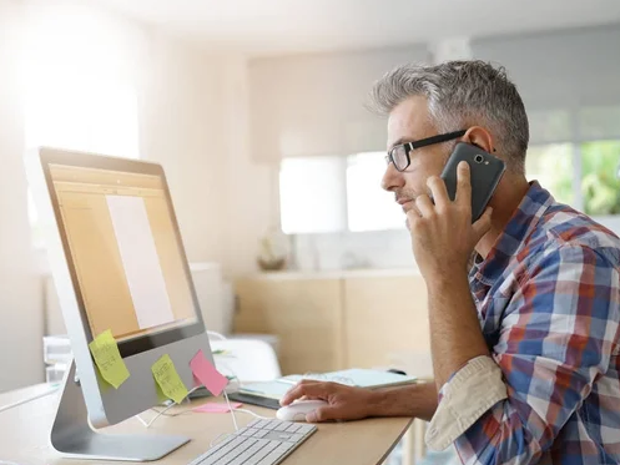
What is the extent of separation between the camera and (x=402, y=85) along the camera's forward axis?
132 centimetres

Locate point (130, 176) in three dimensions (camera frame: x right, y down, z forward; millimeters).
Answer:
(-345, -108, 1406)

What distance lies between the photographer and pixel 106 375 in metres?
1.15

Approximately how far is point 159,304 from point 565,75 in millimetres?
4246

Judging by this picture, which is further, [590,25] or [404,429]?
[590,25]

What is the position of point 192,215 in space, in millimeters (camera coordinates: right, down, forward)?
(-817, -122, 5108)

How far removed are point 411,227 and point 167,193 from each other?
0.59m

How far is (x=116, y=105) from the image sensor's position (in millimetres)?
4501

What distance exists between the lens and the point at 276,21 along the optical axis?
4645mm

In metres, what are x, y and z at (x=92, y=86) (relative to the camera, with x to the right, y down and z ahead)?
(-1.26, -0.84, 4.24)

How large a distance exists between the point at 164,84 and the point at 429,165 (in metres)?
3.90

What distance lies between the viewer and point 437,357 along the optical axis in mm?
1077

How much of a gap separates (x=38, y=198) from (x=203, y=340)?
493 millimetres

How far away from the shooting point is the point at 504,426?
972 millimetres

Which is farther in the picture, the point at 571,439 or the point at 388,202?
the point at 388,202

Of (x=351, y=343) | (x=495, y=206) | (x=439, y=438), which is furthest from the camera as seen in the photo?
(x=351, y=343)

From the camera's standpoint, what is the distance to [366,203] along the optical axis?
5394mm

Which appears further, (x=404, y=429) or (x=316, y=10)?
(x=316, y=10)

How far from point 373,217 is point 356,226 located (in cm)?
15

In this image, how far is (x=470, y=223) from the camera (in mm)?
1162

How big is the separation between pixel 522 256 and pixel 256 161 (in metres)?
4.46

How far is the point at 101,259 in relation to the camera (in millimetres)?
1229

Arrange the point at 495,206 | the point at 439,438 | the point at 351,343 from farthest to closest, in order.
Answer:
1. the point at 351,343
2. the point at 495,206
3. the point at 439,438
